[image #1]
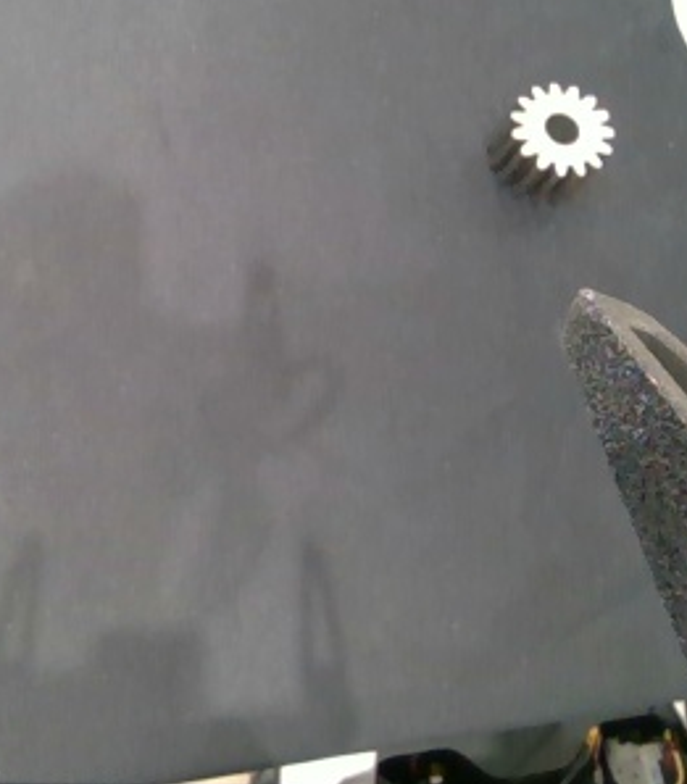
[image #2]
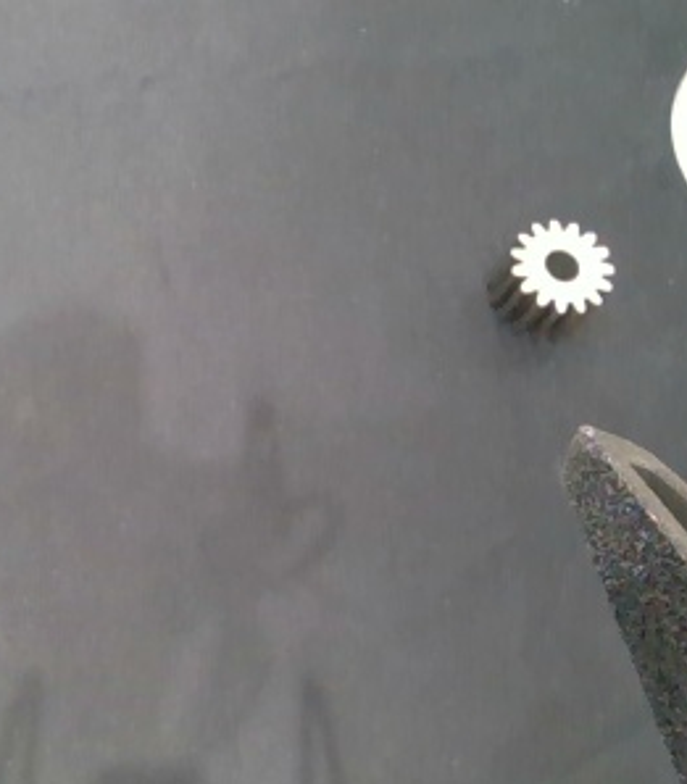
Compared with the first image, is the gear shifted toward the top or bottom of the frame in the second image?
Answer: bottom
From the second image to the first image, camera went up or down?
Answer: down
